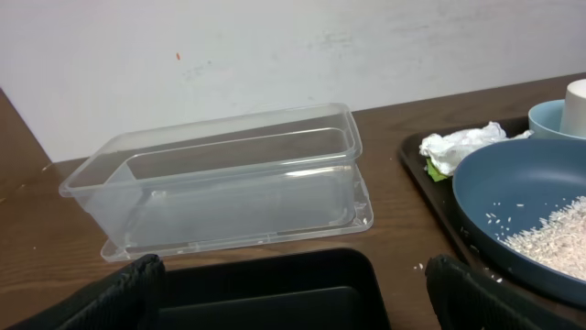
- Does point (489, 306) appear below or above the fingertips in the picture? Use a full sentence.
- Point (489, 306) appears below the fingertips in the picture.
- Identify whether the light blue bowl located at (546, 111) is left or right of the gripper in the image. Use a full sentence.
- Aligning the TCP with the light blue bowl located at (546, 111) requires a shift to the right.
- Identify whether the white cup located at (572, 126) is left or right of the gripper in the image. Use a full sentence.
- Aligning the TCP with the white cup located at (572, 126) requires a shift to the right.
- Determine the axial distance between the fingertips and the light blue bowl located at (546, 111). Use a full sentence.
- The approach depth from the fingertips to the light blue bowl located at (546, 111) is about 304mm.
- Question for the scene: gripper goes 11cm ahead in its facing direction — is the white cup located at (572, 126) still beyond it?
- yes
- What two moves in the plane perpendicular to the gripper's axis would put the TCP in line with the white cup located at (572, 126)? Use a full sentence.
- The alignment correction needed for the white cup located at (572, 126) in the gripper frame is 316mm right and 36mm down.
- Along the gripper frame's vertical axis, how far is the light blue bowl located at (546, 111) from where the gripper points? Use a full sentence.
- For the arm to point straight at the light blue bowl located at (546, 111), its up/down shift in the tool frame is 33mm down.
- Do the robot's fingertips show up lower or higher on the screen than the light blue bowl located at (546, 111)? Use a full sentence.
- In the picture, the robot's fingertips appear lower than the light blue bowl located at (546, 111).
